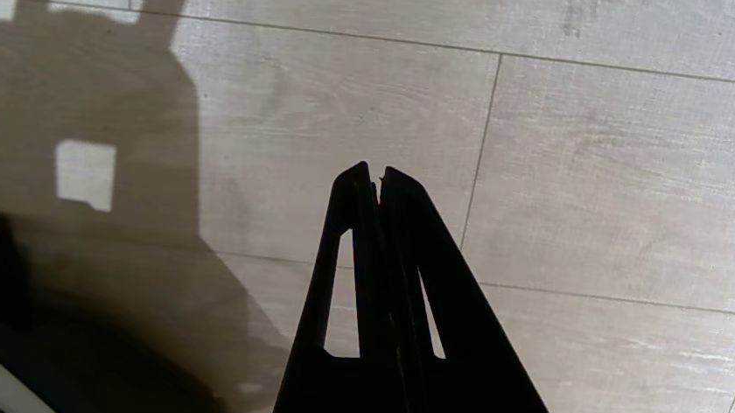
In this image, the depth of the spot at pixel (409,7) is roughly 43 cm.
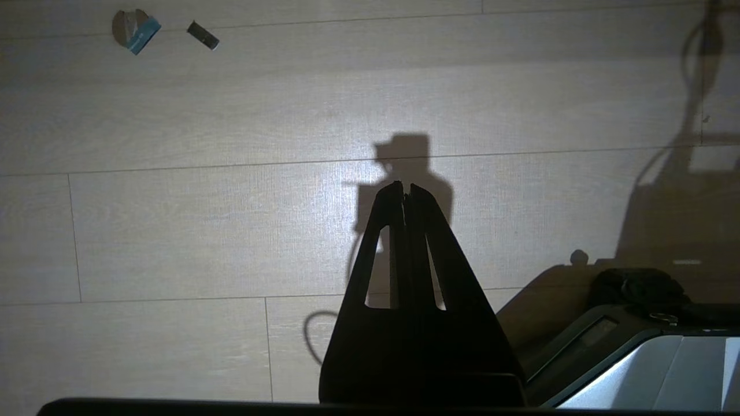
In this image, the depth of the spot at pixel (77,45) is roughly 54 cm.
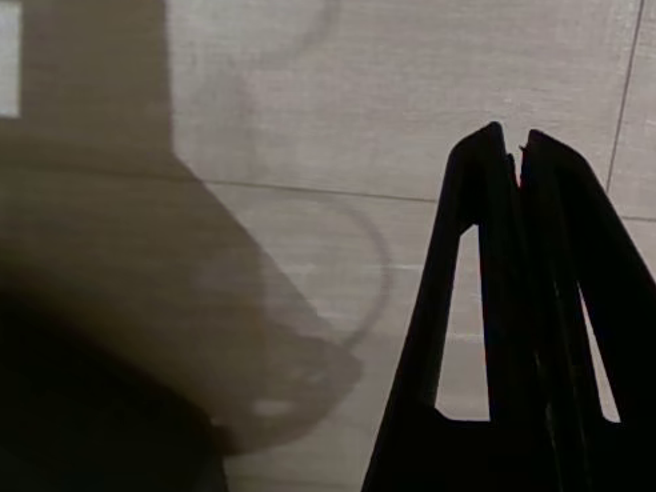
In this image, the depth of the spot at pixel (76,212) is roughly 49 cm.
